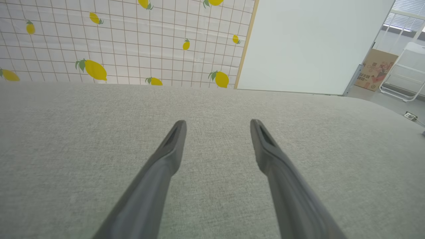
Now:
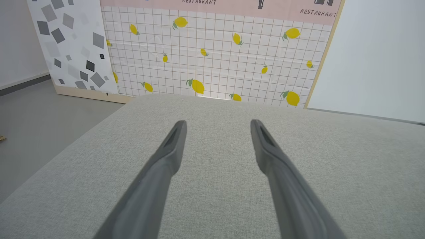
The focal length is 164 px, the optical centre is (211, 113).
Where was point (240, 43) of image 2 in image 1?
[149, 7]
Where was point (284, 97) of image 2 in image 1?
[212, 78]
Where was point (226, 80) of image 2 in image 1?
[137, 60]
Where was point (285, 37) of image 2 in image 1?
[206, 3]
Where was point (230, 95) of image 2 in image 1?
[147, 79]
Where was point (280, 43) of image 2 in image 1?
[201, 10]
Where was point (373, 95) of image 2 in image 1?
[291, 72]
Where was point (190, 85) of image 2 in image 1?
[82, 68]
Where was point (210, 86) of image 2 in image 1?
[114, 69]
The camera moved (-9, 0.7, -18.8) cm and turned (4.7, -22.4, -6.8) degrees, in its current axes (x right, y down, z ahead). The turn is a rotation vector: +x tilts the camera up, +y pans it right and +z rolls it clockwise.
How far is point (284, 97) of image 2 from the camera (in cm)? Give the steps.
Match in image 1: (212, 78)
Lens distortion: small
Corrected for the turn = (212, 78) rotated by (-4.7, 22.4, 6.8) degrees = (283, 94)
Disparity in y = 94 − 97 = -3 px, too small to triangulate
Depth ≈ 99.9 cm
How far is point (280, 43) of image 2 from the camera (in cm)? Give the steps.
Match in image 1: (201, 10)
Lens distortion: small
Corrected for the turn = (201, 10) rotated by (-4.7, 22.4, 6.8) degrees = (278, 25)
Disparity in y = 25 − 43 = -18 px
Pixels from centre = 25 − 113 = -88 px
Depth = (focal length × move down − pixels from centre × move ahead) ÷ disparity = (164 × 0.7 − (-88) × (-18.8)) ÷ (-18) = (114.8 − 1654.4) ÷ (-18) = -1539.6 ÷ (-18) = 85.5 cm
